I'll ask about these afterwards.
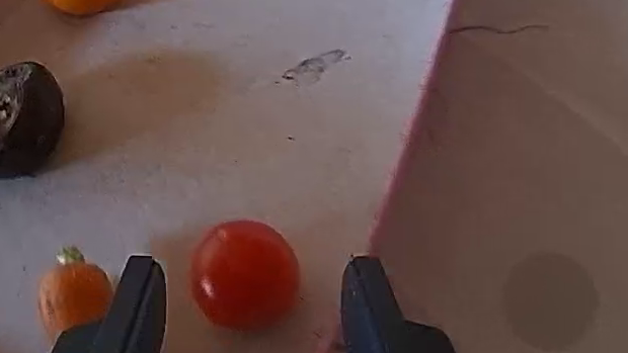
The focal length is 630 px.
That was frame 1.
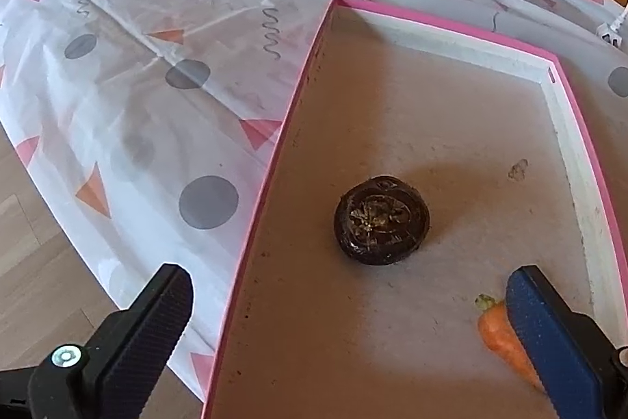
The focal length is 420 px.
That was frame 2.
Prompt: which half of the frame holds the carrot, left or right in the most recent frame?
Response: right

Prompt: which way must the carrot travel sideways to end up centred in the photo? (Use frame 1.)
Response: right

